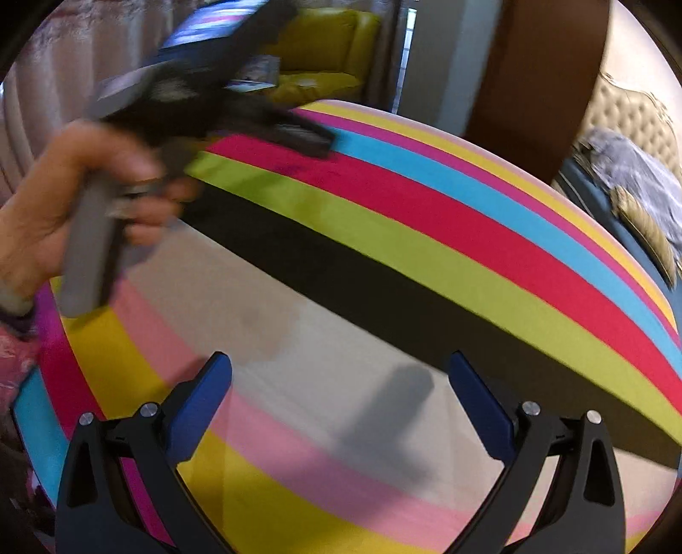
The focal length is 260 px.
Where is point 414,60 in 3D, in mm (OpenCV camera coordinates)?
(370, -1105, 932)

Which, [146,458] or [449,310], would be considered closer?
[146,458]

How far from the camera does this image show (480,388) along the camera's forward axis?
0.266 feet

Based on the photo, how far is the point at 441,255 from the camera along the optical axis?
0.519ft

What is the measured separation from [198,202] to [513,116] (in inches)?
24.15

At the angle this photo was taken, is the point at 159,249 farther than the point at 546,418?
Yes

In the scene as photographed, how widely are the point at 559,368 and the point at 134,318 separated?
270 mm

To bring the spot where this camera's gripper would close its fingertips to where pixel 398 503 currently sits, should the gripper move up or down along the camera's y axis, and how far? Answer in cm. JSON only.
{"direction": "down", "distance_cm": 6.7}

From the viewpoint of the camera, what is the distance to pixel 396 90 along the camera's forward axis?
116.8cm

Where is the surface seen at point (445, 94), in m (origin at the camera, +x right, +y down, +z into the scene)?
(0.533, -0.948, 1.011)

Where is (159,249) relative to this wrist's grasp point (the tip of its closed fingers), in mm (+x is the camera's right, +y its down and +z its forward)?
(-130, -60, 26)

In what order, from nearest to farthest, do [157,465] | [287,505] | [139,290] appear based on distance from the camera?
[157,465] < [287,505] < [139,290]

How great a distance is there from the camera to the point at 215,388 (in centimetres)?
9.4

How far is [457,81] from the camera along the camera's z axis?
0.918 m

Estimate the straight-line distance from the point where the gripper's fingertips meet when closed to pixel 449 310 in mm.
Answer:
64

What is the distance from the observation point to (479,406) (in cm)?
8.0

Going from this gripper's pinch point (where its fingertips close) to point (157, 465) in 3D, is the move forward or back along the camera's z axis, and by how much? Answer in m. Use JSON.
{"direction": "back", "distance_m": 0.088}

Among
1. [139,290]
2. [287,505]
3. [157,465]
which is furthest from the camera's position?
[139,290]

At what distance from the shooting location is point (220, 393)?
0.320ft

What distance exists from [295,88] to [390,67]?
81.7 cm

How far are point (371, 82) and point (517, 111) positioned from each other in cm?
113.9

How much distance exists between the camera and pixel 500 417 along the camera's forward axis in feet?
0.214

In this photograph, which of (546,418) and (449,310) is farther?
(449,310)

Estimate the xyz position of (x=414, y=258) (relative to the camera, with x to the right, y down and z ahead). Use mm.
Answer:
(45, -14, 157)

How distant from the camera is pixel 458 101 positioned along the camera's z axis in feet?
3.273

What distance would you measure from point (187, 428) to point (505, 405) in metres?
0.106

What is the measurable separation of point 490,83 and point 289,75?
1.055 m
